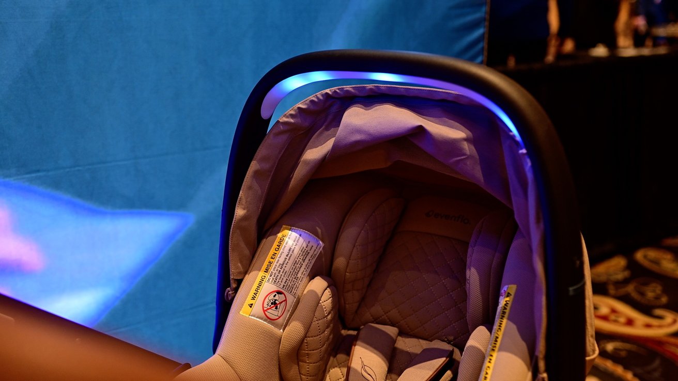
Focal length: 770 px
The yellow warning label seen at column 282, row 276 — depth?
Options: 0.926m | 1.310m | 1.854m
0.926m

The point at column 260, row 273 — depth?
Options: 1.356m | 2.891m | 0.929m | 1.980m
0.929m

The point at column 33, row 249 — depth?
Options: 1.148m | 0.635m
1.148m

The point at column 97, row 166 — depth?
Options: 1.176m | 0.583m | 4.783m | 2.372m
1.176m

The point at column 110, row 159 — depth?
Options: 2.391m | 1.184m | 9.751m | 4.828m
1.184m

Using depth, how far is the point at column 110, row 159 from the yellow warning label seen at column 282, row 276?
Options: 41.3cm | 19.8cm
41.3cm

